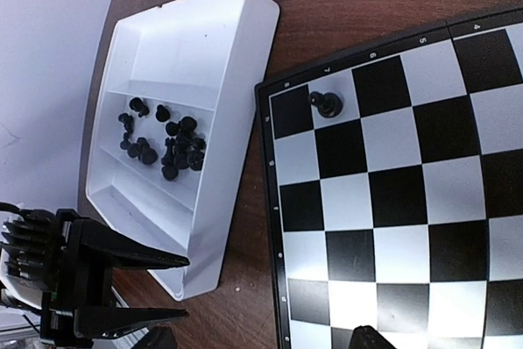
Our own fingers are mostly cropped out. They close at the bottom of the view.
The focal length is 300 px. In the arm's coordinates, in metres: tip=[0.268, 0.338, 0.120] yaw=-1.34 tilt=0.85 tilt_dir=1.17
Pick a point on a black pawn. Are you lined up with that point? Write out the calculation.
Black pawn: at (328, 104)
Going straight down, the gripper lands at: (367, 284)
Error right in the image ≈ -0.017 m
Error up in the image ≈ 0.105 m
Image right, in the arm's axes = (cos(yaw), sin(yaw)) = (cos(-1.34), sin(-1.34)) = (0.229, -0.973)
Image up, in the arm's axes = (-sin(yaw), cos(yaw)) = (0.973, 0.229)
Move = error right * image right + error up * image up = -0.017 * (0.229, -0.973) + 0.105 * (0.973, 0.229) = (0.098, 0.041) m
Target = tip + move = (0.268, 0.338) + (0.098, 0.041) = (0.366, 0.379) m
Length of the move = sqrt(0.098^2 + 0.041^2) = 0.106 m
Lined up (within 0.02 m)? 0.106 >= 0.02, so no
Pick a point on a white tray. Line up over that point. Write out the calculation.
White tray: at (192, 54)
Going straight down, the gripper lands at: (367, 284)
Error right in the image ≈ -0.177 m
Error up in the image ≈ 0.204 m
Image right, in the arm's axes = (cos(yaw), sin(yaw)) = (cos(-1.34), sin(-1.34)) = (0.229, -0.973)
Image up, in the arm's axes = (-sin(yaw), cos(yaw)) = (0.973, 0.229)
Move = error right * image right + error up * image up = -0.177 * (0.229, -0.973) + 0.204 * (0.973, 0.229) = (0.158, 0.219) m
Target = tip + move = (0.268, 0.338) + (0.158, 0.219) = (0.426, 0.557) m
Length of the move = sqrt(0.158^2 + 0.219^2) = 0.270 m
Lined up before the move (within 0.02 m)? 0.270 >= 0.02, so no
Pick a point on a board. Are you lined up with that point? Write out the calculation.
Board: at (399, 197)
Going straight down, the gripper lands at: (367, 284)
Error right in the image ≈ 0.019 m
Error up in the image ≈ 0.049 m
Image right, in the arm's axes = (cos(yaw), sin(yaw)) = (cos(-1.34), sin(-1.34)) = (0.229, -0.973)
Image up, in the arm's axes = (-sin(yaw), cos(yaw)) = (0.973, 0.229)
Move = error right * image right + error up * image up = 0.019 * (0.229, -0.973) + 0.049 * (0.973, 0.229) = (0.052, -0.007) m
Target = tip + move = (0.268, 0.338) + (0.052, -0.007) = (0.320, 0.331) m
Length of the move = sqrt(0.052^2 + (-0.007)^2) = 0.052 m
Lined up (within 0.02 m)? 0.052 >= 0.02, so no
